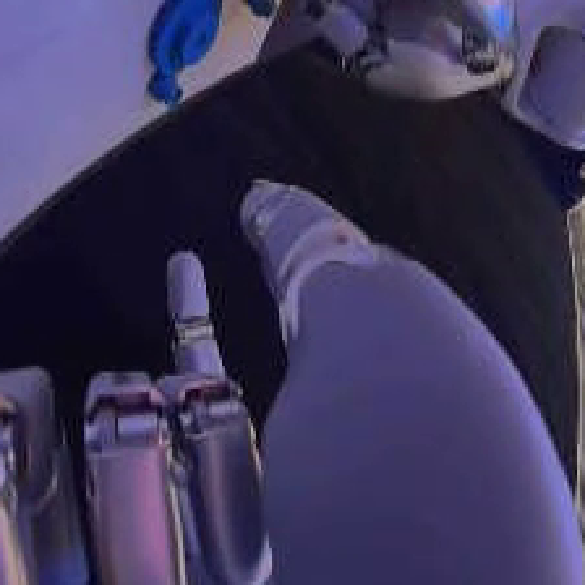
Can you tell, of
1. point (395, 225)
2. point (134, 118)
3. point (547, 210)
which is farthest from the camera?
point (547, 210)

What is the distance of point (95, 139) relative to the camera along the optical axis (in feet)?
0.733

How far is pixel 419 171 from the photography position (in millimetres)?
1103

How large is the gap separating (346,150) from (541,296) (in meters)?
1.059

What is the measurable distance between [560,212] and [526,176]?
0.450 metres

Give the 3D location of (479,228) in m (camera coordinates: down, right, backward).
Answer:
(-0.198, 0.679, -1.188)

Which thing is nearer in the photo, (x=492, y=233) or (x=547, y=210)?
(x=492, y=233)

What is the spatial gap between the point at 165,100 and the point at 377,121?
968 millimetres

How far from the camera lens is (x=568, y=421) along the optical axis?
1169mm

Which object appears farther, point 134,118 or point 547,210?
point 547,210

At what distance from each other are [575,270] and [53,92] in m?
2.320

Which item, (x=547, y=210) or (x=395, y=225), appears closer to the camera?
(x=395, y=225)

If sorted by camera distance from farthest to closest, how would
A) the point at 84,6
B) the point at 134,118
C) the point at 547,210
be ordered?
the point at 547,210 → the point at 134,118 → the point at 84,6

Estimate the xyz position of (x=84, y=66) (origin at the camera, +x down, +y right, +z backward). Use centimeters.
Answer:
(-10.7, -11.7, -16.9)

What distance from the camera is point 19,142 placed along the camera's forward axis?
0.516 ft

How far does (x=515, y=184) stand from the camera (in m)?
1.551

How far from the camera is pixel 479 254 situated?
1130mm

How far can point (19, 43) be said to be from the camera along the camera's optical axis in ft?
0.386

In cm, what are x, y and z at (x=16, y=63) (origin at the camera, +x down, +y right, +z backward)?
(-9.0, -12.7, -12.4)

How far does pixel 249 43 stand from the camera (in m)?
0.329

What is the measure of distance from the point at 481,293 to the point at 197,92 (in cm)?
104.6

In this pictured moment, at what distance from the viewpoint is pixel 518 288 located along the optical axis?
1220mm

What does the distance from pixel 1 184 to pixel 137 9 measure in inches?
4.47
